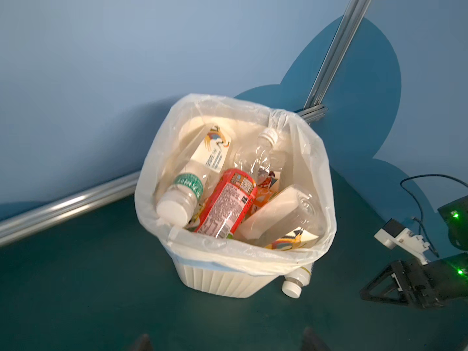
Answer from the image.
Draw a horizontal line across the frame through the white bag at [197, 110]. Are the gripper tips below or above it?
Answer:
The gripper tips appear below the white bag at [197, 110] in the frame.
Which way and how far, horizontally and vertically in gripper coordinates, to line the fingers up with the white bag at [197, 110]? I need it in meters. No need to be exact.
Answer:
Move the gripper 0.04 m to the left and 0.05 m up.
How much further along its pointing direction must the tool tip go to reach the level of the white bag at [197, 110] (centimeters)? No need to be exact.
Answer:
31 cm or so.
